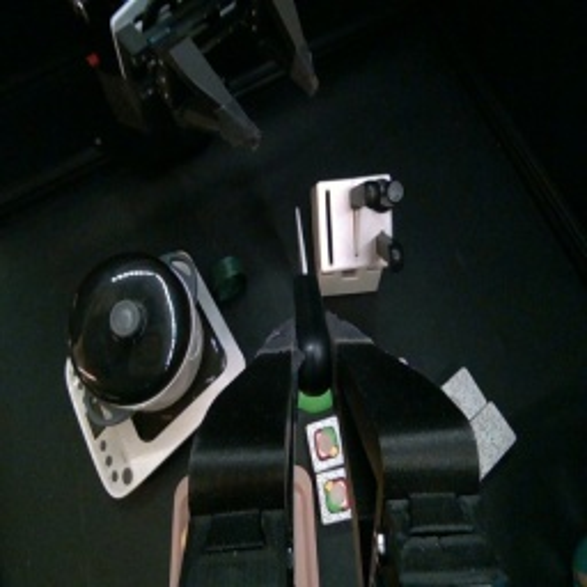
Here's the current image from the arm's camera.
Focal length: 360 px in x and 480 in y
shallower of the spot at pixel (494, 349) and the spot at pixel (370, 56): the spot at pixel (494, 349)
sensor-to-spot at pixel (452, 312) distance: 43.6 centimetres
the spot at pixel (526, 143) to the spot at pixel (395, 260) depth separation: 17.6 centimetres
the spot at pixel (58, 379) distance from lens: 43.1 centimetres
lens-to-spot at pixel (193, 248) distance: 46.7 centimetres
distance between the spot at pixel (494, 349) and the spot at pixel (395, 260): 20.4 centimetres
